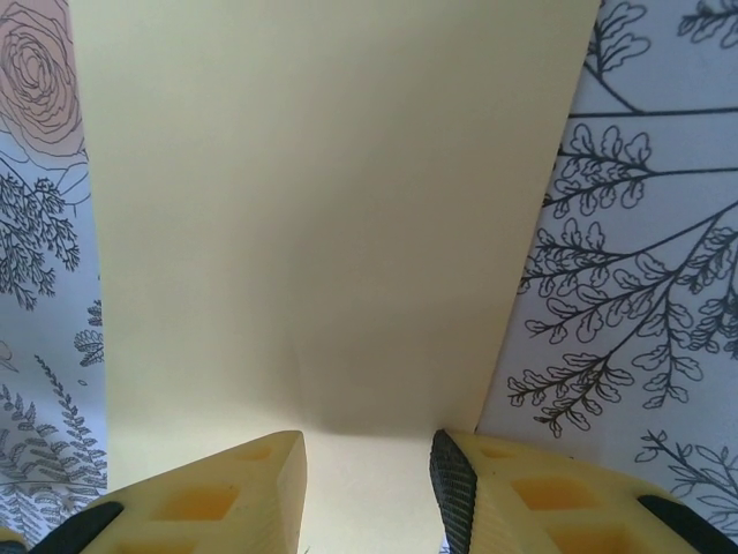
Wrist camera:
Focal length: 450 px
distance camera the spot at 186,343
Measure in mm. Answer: The depth is 107 mm.
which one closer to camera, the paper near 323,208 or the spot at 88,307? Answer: The paper near 323,208 is nearer the lens.
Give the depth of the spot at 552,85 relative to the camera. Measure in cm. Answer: That's 6.3 cm.
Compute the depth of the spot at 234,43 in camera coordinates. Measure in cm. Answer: Looks like 7.8 cm.
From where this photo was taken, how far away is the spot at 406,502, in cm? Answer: Maybe 9.9 cm.
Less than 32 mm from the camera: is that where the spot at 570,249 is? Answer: nope
